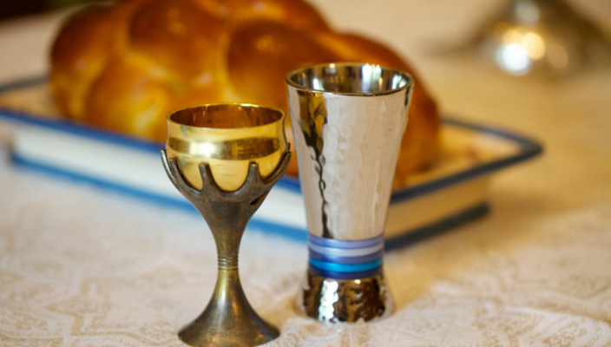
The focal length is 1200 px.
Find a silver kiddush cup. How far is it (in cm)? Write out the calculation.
Location: (347, 181)
Opposite edges: (344, 320), (349, 63)
Size in the image = √((349 − 344)² + (320 − 63)²) = 257 px
True size ≈ 13.3 cm
Depth = focal length × true size ÷ size in the image = 1200 × 13.3 ÷ 257 = 62.1 cm
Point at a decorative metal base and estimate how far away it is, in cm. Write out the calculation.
Location: (344, 298)
Opposite edges: (298, 297), (392, 301)
Size in the image = √((392 − 298)² + (301 − 297)²) = 94 px
True size ≈ 5.0 cm
Depth = focal length × true size ÷ size in the image = 1200 × 5.0 ÷ 94 = 63.8 cm
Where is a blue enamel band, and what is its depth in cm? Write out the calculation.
Location: (345, 257)
Opposite edges: (310, 257), (381, 258)
Size in the image = √((381 − 310)² + (258 − 257)²) = 71 px
True size ≈ 3.8 cm
Depth = focal length × true size ÷ size in the image = 1200 × 3.8 ÷ 71 = 64.2 cm
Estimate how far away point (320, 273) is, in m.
0.640
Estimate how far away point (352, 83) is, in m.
0.645
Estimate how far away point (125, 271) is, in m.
0.702
